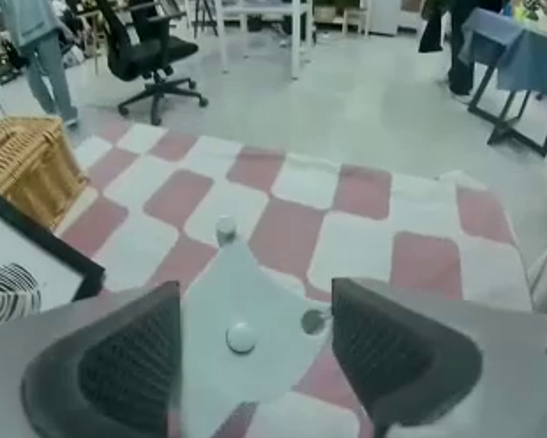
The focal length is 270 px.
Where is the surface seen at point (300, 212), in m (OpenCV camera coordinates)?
(0.030, -0.006, 0.294)

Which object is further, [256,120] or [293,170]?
[256,120]

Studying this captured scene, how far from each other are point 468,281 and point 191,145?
37.7 centimetres

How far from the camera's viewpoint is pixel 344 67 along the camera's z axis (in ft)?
7.330

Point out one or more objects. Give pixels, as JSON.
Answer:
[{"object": "tape measure", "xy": [235, 283]}]

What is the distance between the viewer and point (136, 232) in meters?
0.275

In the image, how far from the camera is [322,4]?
3.042 metres

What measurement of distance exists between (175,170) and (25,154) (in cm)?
18.3

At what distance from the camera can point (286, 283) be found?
0.245 m

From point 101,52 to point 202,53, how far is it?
164.7 centimetres

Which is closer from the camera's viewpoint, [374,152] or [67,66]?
[374,152]

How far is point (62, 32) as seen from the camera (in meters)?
1.265

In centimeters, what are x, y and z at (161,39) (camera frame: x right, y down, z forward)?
(-66.9, -104.5, 125.4)

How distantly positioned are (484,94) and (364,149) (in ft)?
4.884

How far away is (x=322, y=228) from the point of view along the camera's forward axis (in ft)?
0.917

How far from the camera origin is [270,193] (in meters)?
0.312

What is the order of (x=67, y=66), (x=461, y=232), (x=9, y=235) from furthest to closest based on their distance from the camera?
(x=67, y=66)
(x=461, y=232)
(x=9, y=235)

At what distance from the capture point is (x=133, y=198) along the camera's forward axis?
0.305 meters
